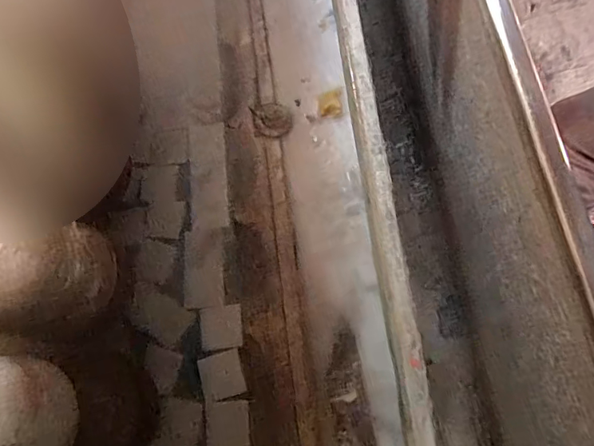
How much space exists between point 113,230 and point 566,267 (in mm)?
475

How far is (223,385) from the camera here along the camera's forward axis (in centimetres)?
51.8

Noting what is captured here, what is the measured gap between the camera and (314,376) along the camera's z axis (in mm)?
521

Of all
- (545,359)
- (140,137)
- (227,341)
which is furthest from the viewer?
(140,137)

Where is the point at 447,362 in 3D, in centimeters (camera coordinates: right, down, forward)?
(24.5, 22.7, 77.7)

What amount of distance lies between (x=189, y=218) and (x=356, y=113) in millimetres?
248

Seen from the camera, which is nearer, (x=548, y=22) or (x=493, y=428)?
(x=493, y=428)

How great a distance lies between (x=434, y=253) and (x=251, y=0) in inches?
19.75

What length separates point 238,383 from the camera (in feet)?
1.698

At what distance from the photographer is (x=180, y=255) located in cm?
57.0

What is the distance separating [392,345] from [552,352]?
0.143 meters

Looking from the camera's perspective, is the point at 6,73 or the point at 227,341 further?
the point at 6,73

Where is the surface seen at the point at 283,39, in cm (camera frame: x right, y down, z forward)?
(-1.8, -25.0, 65.2)

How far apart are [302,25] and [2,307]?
50.1 cm

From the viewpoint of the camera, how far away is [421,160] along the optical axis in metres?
0.873

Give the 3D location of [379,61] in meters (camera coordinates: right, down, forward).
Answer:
(0.162, -0.316, 0.937)

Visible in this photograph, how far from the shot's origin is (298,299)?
0.546m

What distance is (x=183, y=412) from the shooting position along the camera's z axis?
0.512 m

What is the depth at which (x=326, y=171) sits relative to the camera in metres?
0.589

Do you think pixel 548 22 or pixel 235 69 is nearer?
pixel 235 69

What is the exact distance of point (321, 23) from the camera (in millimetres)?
644

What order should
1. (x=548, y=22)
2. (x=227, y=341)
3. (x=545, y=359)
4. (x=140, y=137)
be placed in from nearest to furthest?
1. (x=545, y=359)
2. (x=227, y=341)
3. (x=140, y=137)
4. (x=548, y=22)

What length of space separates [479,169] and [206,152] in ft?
1.074
